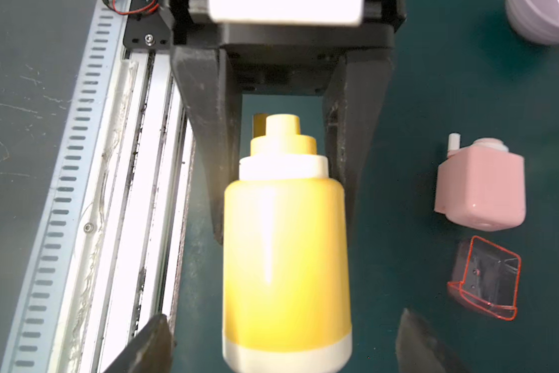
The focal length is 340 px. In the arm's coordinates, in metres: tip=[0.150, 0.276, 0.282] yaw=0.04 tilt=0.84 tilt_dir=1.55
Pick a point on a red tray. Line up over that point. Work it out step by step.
Red tray: at (485, 278)
Spot straight below the gripper: (280, 330)
Offset right in the image ≈ 0.235 m
Offset up in the image ≈ 0.017 m
Image right, in the arm's axes = (cos(yaw), sin(yaw)) = (cos(0.04), sin(0.04)) = (0.999, 0.040)
Image up, in the arm's axes = (-sin(yaw), cos(yaw)) = (-0.040, 0.999)
Move = offset right × image right + offset up × image up = 0.235 × (0.999, 0.040) + 0.017 × (-0.040, 0.999) = (0.234, 0.026) m
Goal = tip + move = (0.150, 0.276) + (0.234, 0.026) = (0.384, 0.302) m
Distance to move = √(0.234² + 0.026²) = 0.235 m
Already lined up (within 0.02 m)? 0.235 ≥ 0.02, so no
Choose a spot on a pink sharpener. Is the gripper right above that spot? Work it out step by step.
Pink sharpener: at (480, 185)
Spot straight below the gripper: (280, 330)
Offset right in the image ≈ 0.199 m
Offset up in the image ≈ 0.092 m
Image right, in the arm's axes = (cos(yaw), sin(yaw)) = (cos(0.04), sin(0.04)) = (0.999, 0.040)
Image up, in the arm's axes = (-sin(yaw), cos(yaw)) = (-0.040, 0.999)
Move = offset right × image right + offset up × image up = 0.199 × (0.999, 0.040) + 0.092 × (-0.040, 0.999) = (0.195, 0.100) m
Goal = tip + move = (0.150, 0.276) + (0.195, 0.100) = (0.345, 0.376) m
Distance to move = √(0.195² + 0.100²) = 0.219 m
Lined up (within 0.02 m)? 0.219 ≥ 0.02, so no
